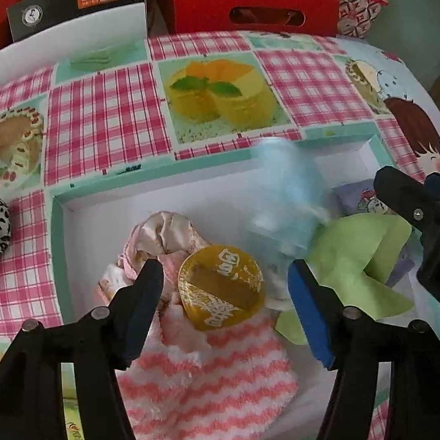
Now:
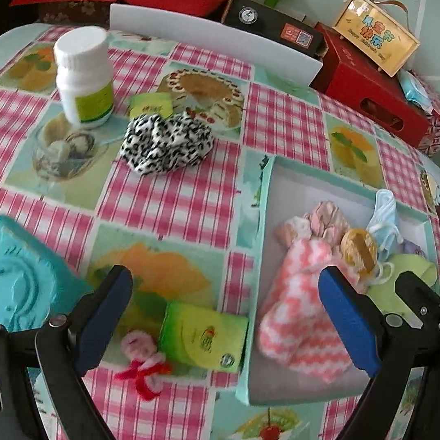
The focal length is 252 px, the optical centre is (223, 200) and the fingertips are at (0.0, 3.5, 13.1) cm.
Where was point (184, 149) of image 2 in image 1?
out of view
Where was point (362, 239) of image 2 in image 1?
[211, 271]
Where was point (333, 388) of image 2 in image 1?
out of view
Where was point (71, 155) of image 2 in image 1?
out of view
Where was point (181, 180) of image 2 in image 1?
[3, 270]
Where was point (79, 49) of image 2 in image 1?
out of view
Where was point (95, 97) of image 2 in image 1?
out of view
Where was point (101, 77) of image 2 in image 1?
out of view
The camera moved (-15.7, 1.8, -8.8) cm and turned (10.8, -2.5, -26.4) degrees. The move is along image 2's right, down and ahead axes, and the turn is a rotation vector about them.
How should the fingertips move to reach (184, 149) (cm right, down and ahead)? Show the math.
Match in image 1: out of view, so can't triangulate
Depth ≈ 21.9 cm
Right of the camera = (x - centre x) * depth / focal length = (184 - 223) * 21.9 / 252 = -3.4 cm
Down from the camera = (y - centre y) * depth / focal length = (149 - 200) * 21.9 / 252 = -4.4 cm
From the fingertips = (right, down, depth) - fingertips = (-3.4, -4.4, 21.9) - (0.0, 3.5, 13.1) = (-3.4, -7.9, 8.8) cm
Is that point where the fingertips would close? no
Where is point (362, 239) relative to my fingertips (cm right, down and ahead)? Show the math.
Match in image 1: (211, 271)
Lens distortion: too large to triangulate
Depth ≈ 21.5 cm
Right of the camera ≈ 13.5 cm
Down from the camera ≈ 3.8 cm
From the fingertips = (right, down, depth) - fingertips = (13.5, 3.8, 21.5) - (0.0, 3.5, 13.1) = (13.5, 0.3, 8.4) cm
Is that point where the fingertips would close? no
